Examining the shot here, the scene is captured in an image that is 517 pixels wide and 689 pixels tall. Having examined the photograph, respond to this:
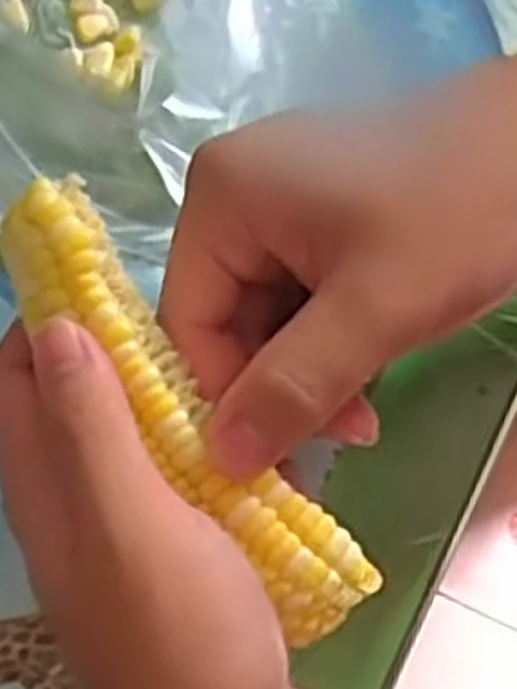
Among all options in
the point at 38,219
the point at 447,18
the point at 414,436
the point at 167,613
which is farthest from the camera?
the point at 447,18

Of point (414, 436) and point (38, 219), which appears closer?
point (38, 219)

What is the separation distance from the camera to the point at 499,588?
82.4 cm

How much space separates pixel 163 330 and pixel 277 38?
12.9cm

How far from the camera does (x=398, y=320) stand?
0.25 m

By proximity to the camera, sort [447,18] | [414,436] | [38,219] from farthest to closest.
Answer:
[447,18] → [414,436] → [38,219]

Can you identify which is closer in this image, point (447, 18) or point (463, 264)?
point (463, 264)

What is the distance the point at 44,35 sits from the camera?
371 millimetres

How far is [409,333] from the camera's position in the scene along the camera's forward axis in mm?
251

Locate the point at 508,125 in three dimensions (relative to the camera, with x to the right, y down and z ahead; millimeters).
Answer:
(58, -51, 255)

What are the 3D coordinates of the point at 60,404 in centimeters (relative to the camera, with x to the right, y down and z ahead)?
(-4.7, 1.4, 25.1)

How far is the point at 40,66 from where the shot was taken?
35.9 centimetres

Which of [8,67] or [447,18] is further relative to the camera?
[447,18]

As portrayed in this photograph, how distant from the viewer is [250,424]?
0.25 meters

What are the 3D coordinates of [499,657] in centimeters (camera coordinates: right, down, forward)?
(17.3, 22.5, 81.2)

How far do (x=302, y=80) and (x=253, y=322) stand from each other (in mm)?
104

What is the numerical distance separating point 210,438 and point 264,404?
0.02 m

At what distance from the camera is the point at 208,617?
0.24 metres

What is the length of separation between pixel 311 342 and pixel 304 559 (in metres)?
0.06

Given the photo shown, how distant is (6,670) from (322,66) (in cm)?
21.2

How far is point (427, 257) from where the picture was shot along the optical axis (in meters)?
0.25

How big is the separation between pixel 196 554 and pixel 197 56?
0.18 meters

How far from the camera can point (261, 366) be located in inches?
9.88
